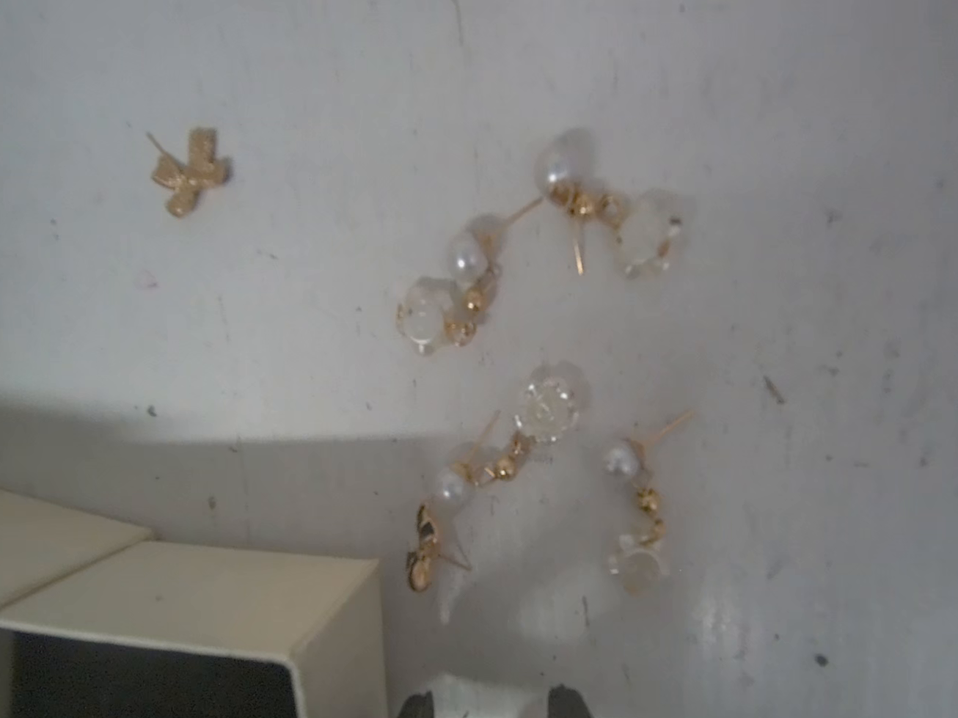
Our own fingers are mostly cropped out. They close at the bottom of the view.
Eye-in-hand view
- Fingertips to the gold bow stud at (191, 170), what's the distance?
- approximately 11.3cm
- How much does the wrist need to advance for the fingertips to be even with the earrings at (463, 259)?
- approximately 3.2cm
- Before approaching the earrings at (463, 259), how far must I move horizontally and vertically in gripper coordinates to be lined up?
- left: 0.1cm / up: 7.3cm
